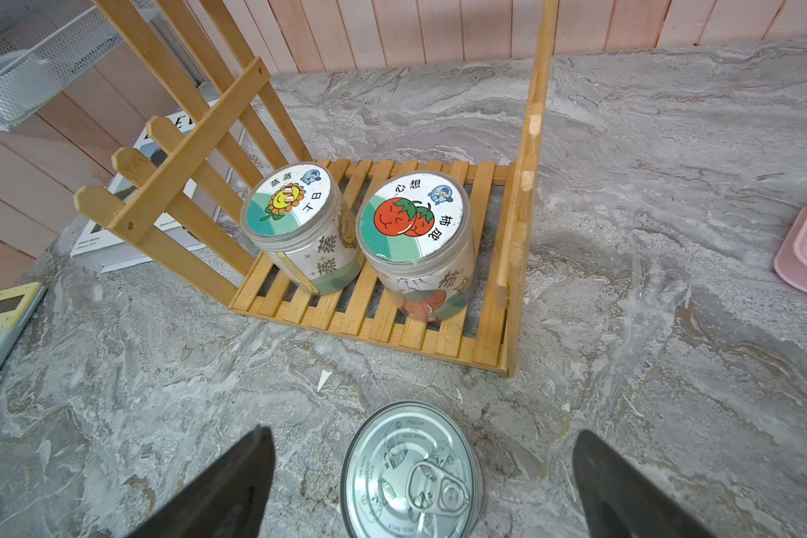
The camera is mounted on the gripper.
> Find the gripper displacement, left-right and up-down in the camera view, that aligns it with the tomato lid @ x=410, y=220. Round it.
1 centimetre left, then 1 centimetre up.
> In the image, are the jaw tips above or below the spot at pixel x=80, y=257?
In the image, the jaw tips are below the spot at pixel x=80, y=257.
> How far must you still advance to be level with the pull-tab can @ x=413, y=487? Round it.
Around 4 centimetres.
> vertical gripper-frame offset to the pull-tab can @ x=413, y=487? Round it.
9 centimetres down.
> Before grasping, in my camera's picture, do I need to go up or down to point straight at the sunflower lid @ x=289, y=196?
Up.
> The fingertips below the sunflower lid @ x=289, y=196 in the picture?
Yes.
